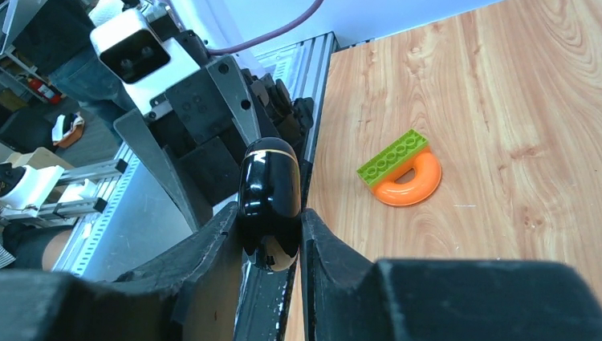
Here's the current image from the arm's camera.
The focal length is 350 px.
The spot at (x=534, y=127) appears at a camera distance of 43 cm.
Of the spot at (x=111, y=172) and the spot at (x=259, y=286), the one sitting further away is the spot at (x=111, y=172).
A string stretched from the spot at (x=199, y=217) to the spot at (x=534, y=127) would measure 42 cm.
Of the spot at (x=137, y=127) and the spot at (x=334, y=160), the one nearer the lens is the spot at (x=137, y=127).
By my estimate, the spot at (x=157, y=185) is 72 cm from the camera.
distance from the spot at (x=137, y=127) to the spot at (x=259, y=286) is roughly 30 cm
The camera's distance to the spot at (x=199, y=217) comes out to 23 cm.
